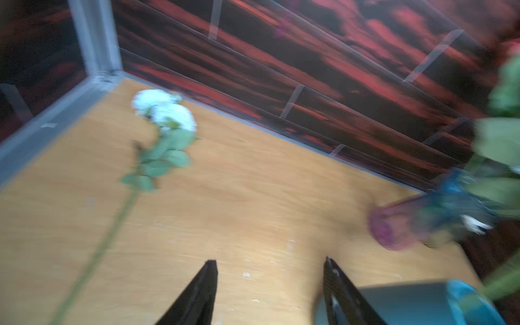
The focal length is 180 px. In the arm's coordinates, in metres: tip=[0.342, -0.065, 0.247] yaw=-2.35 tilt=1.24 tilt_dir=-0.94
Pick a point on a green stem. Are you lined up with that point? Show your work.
Green stem: at (96, 259)
Where the gripper would land if lowered vertically: (196, 312)
Offset right in the picture: about -0.143 m
Offset up in the picture: about 0.050 m
Picture right, in the arm's axes = (cos(yaw), sin(yaw)) = (cos(-2.35), sin(-2.35)) = (-0.703, -0.711)
Picture up, in the arm's axes = (-sin(yaw), cos(yaw)) = (0.711, -0.703)
Move = offset right * picture right + offset up * picture up = -0.143 * (-0.703, -0.711) + 0.050 * (0.711, -0.703) = (0.136, 0.067) m
Target = tip + move = (0.342, -0.065) + (0.136, 0.067) = (0.478, 0.002) m
Length of the move = sqrt(0.136^2 + 0.067^2) = 0.152 m
Lined up (within 0.02 m)? 0.152 >= 0.02, so no
